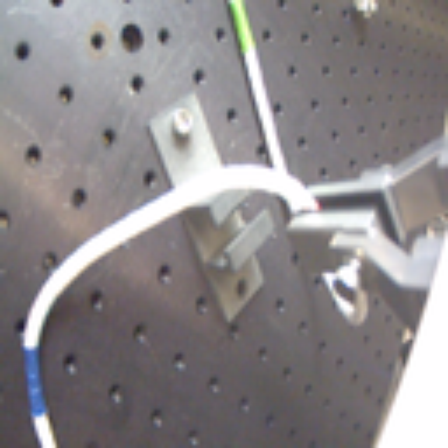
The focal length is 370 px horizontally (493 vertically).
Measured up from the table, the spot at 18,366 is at 0 inches.
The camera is 6 inches above the table.
